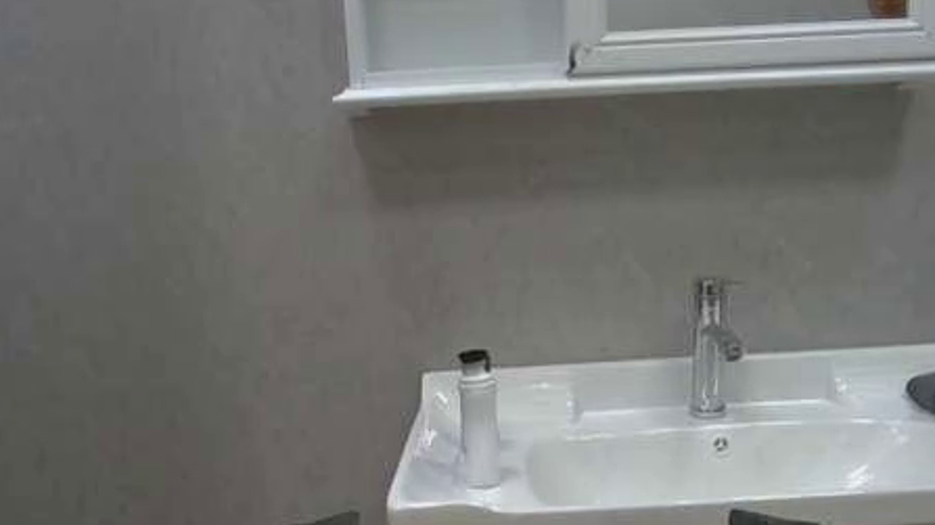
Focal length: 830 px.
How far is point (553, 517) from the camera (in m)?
0.729
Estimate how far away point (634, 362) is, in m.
1.175
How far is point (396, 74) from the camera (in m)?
1.033
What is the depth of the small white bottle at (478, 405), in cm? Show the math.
Physical span ~ 14.9 cm
Opposite edges: (476, 349), (481, 485)
Span in the image = sqrt((481 - 476)**2 + (485 - 349)**2) = 136 px
Depth = focal length * physical span / span in the image = 830 * 14.9 / 136 = 90.9 cm
